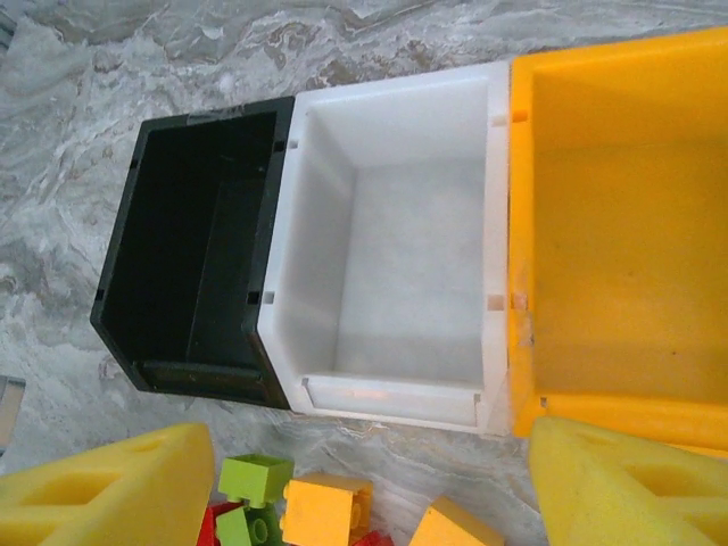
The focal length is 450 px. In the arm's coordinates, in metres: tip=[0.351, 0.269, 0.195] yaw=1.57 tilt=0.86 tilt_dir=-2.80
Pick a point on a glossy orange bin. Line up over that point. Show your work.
Glossy orange bin: at (618, 262)
Going straight down, the gripper lands at: (476, 437)
Offset right in the image ≈ 0.083 m
Offset up in the image ≈ 0.089 m
Image right, in the arm's axes = (cos(yaw), sin(yaw)) = (cos(1.57), sin(1.57)) = (0.001, 1.000)
Image up, in the arm's axes = (-sin(yaw), cos(yaw)) = (-1.000, 0.001)
Move = offset right · image right + offset up · image up = 0.083 · (0.001, 1.000) + 0.089 · (-1.000, 0.001) = (-0.089, 0.083) m
New position = tip + move = (0.351, 0.269) + (-0.089, 0.083) = (0.262, 0.352) m
Distance to move = √((-0.089)² + 0.083²) = 0.122 m
Lined up before the move (within 0.02 m)? 0.122 ≥ 0.02, so no
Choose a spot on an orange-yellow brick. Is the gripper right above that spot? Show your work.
Orange-yellow brick: at (446, 526)
Going straight down, the gripper lands at: (476, 437)
Offset right in the image ≈ -0.019 m
Offset up in the image ≈ -0.040 m
Image right, in the arm's axes = (cos(yaw), sin(yaw)) = (cos(1.57), sin(1.57)) = (0.001, 1.000)
Image up, in the arm's axes = (-sin(yaw), cos(yaw)) = (-1.000, 0.001)
Move = offset right · image right + offset up · image up = -0.019 · (0.001, 1.000) + (-0.040) · (-1.000, 0.001) = (0.040, -0.019) m
New position = tip + move = (0.351, 0.269) + (0.040, -0.019) = (0.391, 0.250) m
Distance to move = √(0.040² + (-0.019)²) = 0.044 m
Lined up (within 0.02 m)? 0.044 ≥ 0.02, so no
